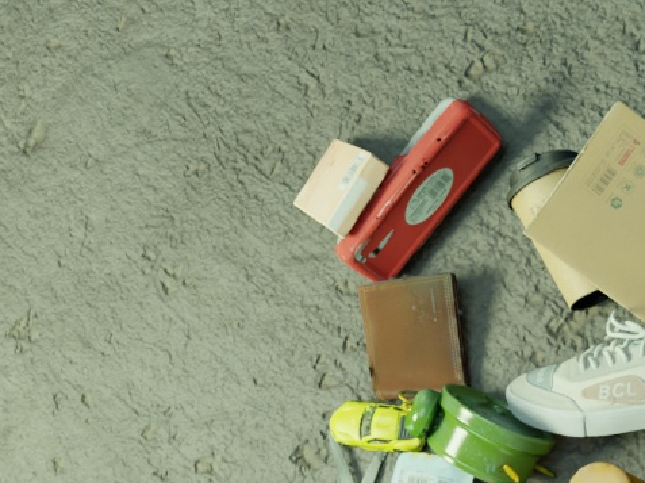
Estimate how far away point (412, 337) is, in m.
1.23
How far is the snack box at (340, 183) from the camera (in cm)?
126.9
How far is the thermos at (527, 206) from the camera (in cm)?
118.2
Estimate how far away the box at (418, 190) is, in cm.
126.7
